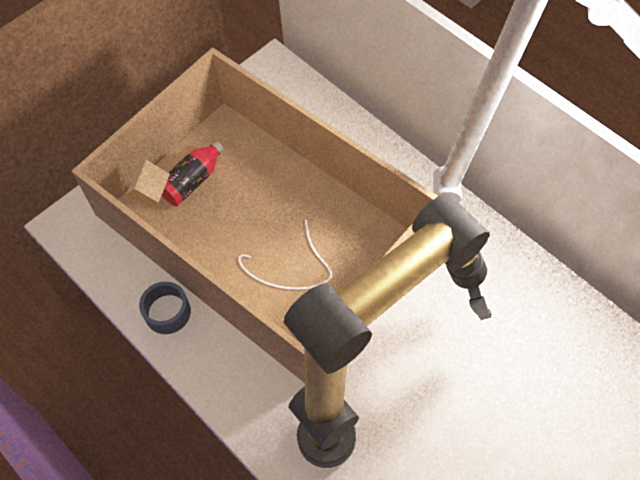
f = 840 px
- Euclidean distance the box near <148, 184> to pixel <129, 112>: 55 cm
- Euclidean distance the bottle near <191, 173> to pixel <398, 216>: 44 cm
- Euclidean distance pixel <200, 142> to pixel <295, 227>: 31 cm
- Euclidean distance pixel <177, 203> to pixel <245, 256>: 19 cm
